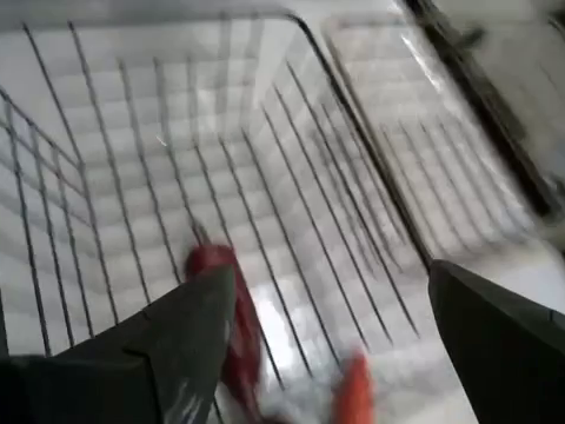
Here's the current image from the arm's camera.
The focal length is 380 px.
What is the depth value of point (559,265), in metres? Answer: Somewhere near 0.421 m.
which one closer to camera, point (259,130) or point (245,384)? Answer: The nearer one is point (245,384).
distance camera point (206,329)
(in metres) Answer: It's 0.082 m away.
